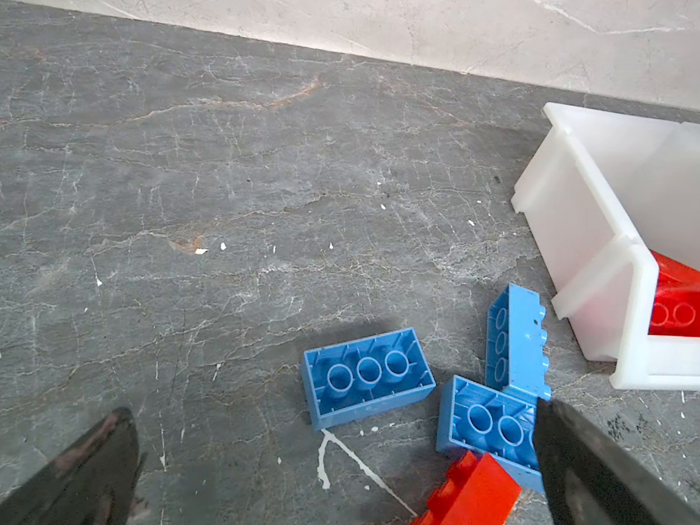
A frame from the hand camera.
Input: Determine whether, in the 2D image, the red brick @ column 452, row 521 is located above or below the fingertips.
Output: In the 2D image, the red brick @ column 452, row 521 is below the fingertips.
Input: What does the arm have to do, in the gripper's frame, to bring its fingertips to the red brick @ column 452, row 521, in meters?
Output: The red brick @ column 452, row 521 is 0.047 metres right, 0.097 metres down and 0.034 metres forward.
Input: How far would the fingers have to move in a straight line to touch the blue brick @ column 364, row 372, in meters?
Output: I'd put it at 0.130 metres.
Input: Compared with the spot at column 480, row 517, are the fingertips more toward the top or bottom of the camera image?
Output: The fingertips are nearer the top of the camera image than the spot at column 480, row 517.
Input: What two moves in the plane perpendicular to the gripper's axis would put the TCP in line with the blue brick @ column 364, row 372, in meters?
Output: In the gripper's frame, pointing the fingers straight at the blue brick @ column 364, row 372 calls for a shift of 0.014 metres right and 0.086 metres down.
